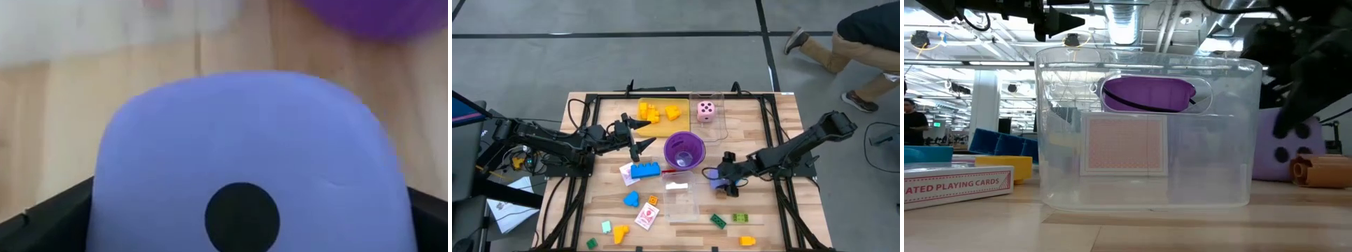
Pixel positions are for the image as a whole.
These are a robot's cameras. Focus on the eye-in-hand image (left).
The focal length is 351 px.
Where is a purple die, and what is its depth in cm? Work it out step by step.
Location: (251, 202)
Edges: (93, 194), (407, 194)
Apparent span = 407 - 93 = 314 px
True span ~ 7.0 cm
Depth = focal length * true span / apparent span = 351 * 7.0 / 314 = 7.8 cm
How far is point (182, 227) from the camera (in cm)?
7.5
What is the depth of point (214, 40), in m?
0.215
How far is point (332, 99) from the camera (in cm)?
8.0
